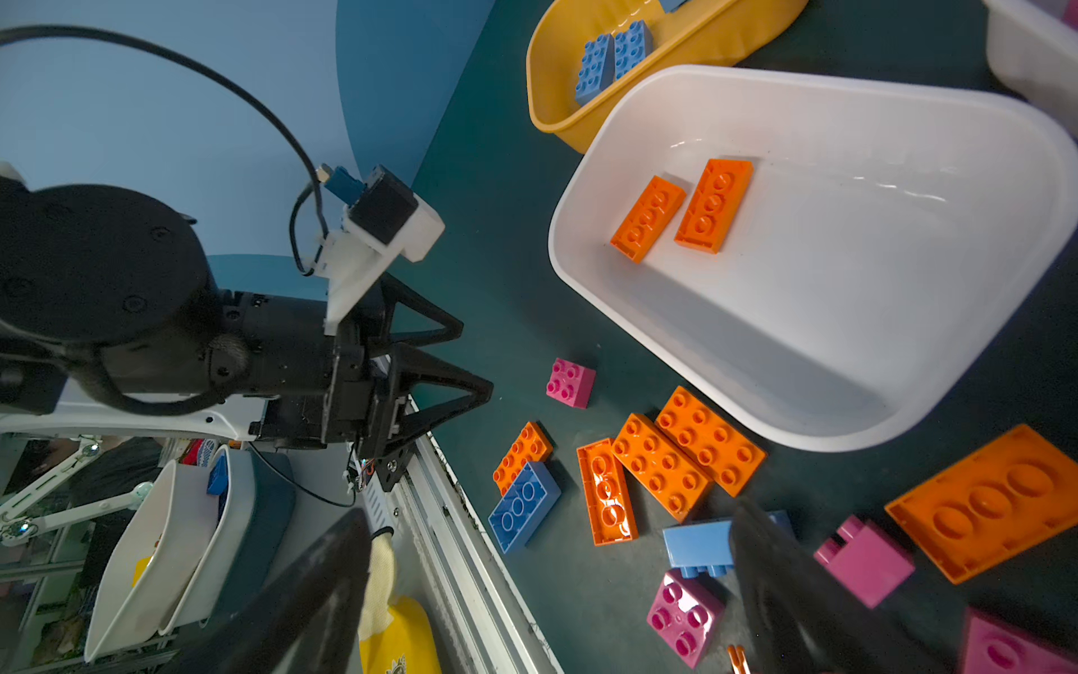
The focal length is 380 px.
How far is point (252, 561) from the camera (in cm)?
61.2
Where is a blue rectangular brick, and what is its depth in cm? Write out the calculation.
Position in the image: (533, 492)
Edge pixels: (498, 543), (548, 472)
Size in the image = √((548 - 498)² + (543 - 472)²) = 87 px
Physical size ≈ 7.1 cm
Distance = focal length × physical size / size in the image = 380 × 7.1 / 87 = 31.0 cm
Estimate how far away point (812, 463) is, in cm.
21.4
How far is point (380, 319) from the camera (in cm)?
23.6
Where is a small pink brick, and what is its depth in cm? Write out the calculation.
Position in the image: (570, 382)
Edge pixels: (551, 377), (591, 391)
Size in the image = √((591 - 551)² + (391 - 377)²) = 42 px
Physical size ≈ 3.6 cm
Distance = focal length × physical size / size in the image = 380 × 3.6 / 42 = 32.6 cm
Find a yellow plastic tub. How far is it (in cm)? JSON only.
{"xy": [713, 31], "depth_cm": 27.5}
